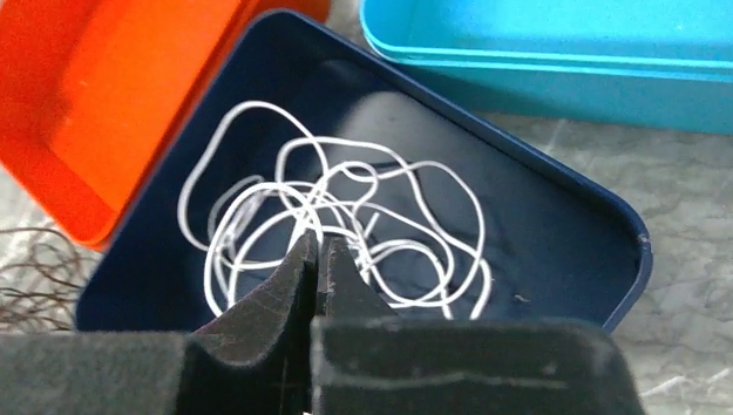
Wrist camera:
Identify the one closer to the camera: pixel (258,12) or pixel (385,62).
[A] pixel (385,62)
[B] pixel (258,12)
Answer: [A]
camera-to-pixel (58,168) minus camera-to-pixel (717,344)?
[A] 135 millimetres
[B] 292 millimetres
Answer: [A]
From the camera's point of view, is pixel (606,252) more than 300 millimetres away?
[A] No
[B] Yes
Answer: [A]
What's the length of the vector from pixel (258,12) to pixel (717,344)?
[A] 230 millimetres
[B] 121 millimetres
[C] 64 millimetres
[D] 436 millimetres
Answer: [A]
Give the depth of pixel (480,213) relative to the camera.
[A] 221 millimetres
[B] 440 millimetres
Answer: [A]
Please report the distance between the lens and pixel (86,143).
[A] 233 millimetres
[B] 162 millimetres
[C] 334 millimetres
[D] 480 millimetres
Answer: [C]
